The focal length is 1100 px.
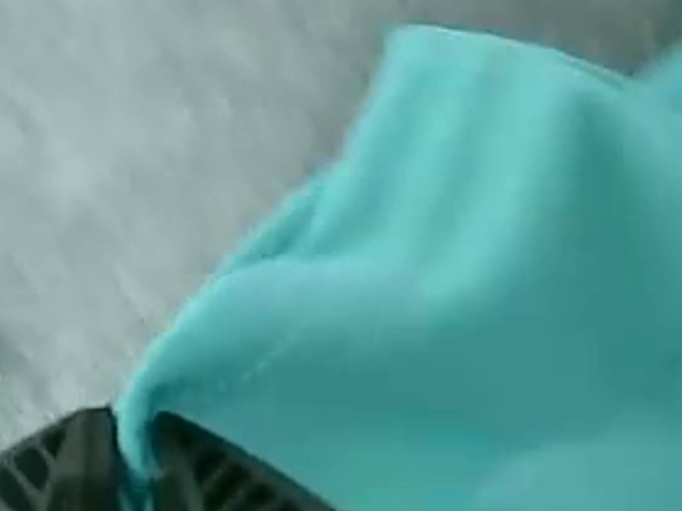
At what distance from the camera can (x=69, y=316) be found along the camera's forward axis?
308 mm

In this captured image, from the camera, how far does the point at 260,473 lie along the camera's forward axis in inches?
4.68

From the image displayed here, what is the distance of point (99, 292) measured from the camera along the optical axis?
12.12 inches

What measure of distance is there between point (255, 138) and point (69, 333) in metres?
0.077

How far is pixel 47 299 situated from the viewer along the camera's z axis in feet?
1.014

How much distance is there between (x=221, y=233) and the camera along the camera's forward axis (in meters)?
0.306

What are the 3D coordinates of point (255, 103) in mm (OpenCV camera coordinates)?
(-24, -43, 310)

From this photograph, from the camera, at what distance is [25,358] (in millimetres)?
307

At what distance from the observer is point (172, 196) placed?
30.9 centimetres

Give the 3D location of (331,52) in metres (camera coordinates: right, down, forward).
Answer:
(-0.003, -0.056, 0.309)

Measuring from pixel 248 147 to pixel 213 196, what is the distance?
17 millimetres

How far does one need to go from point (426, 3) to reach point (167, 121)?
7.8 centimetres

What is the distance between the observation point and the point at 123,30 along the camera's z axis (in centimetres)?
31.6

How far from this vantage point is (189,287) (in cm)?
30.6

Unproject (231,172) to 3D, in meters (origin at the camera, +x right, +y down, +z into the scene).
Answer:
(-0.031, -0.023, 0.308)
